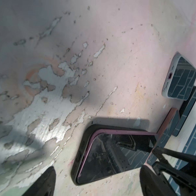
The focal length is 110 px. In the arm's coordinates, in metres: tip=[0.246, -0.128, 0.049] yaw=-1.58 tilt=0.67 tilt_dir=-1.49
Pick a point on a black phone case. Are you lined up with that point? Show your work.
Black phone case: at (90, 130)
Spot straight below the gripper: (74, 144)
Offset right in the picture ≈ 0.018 m
Offset up in the picture ≈ 0.012 m
Picture right, in the arm's axes = (cos(yaw), sin(yaw)) = (cos(-1.58), sin(-1.58)) = (-0.009, -1.000)
Picture up, in the arm's axes = (-sin(yaw), cos(yaw)) = (1.000, -0.009)
Move = offset right * picture right + offset up * picture up = 0.018 * (-0.009, -1.000) + 0.012 * (1.000, -0.009) = (0.012, -0.018) m
New position = tip + move = (0.246, -0.128) + (0.012, -0.018) = (0.258, -0.146) m
Length of the move = sqrt(0.012^2 + (-0.018)^2) = 0.022 m
Lined up (within 0.02 m)? 0.022 >= 0.02, so no
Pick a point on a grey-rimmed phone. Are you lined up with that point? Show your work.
Grey-rimmed phone: at (182, 79)
Spot straight below the gripper: (74, 144)
Offset right in the picture ≈ 0.244 m
Offset up in the picture ≈ 0.041 m
Picture right, in the arm's axes = (cos(yaw), sin(yaw)) = (cos(-1.58), sin(-1.58)) = (-0.009, -1.000)
Picture up, in the arm's axes = (-sin(yaw), cos(yaw)) = (1.000, -0.009)
Move = offset right * picture right + offset up * picture up = 0.244 * (-0.009, -1.000) + 0.041 * (1.000, -0.009) = (0.039, -0.244) m
New position = tip + move = (0.246, -0.128) + (0.039, -0.244) = (0.285, -0.372) m
Length of the move = sqrt(0.039^2 + (-0.244)^2) = 0.247 m
Lined up (within 0.02 m)? 0.247 >= 0.02, so no
